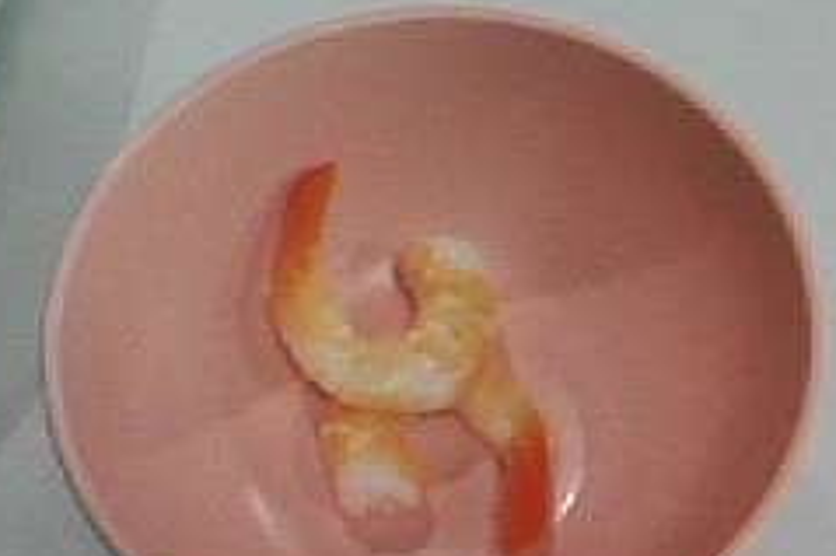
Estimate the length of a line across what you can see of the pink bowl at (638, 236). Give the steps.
Actual span ≈ 13.1 cm
Edge pixels: (47, 353), (816, 353)
Apparent span = 816 - 47 = 769 px
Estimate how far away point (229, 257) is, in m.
0.34
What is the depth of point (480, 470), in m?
0.34
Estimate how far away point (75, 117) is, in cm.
39.1
